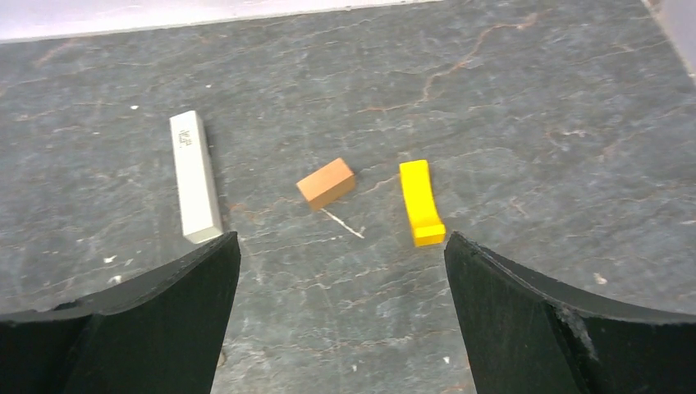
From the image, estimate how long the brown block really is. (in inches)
~2 in.
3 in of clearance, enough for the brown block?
Yes.
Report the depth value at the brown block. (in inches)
~13 in.
